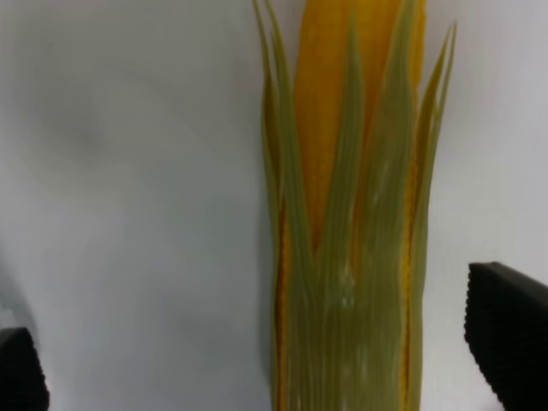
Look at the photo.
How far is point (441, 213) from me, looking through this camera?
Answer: 0.187 meters
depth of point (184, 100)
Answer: 0.189 meters
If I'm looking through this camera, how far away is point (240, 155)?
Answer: 0.189 meters
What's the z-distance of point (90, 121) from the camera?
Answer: 0.192 meters
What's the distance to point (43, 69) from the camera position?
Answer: 0.192 meters
